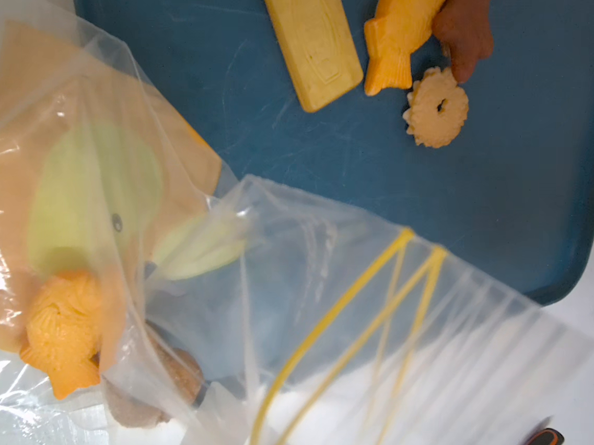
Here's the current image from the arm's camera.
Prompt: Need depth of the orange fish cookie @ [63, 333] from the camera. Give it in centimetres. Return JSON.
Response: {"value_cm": 15.3}

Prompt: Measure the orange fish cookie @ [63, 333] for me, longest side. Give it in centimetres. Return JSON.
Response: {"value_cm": 5.8}

